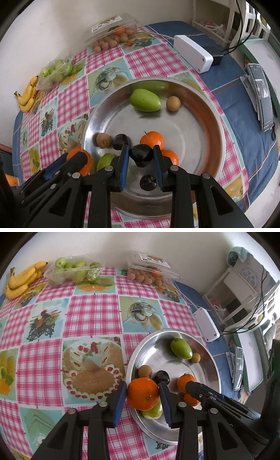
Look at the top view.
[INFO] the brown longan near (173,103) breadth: 2.5cm
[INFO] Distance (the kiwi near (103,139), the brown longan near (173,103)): 12.8cm
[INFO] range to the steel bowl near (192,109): 16.7cm
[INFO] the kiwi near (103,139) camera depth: 16.9cm
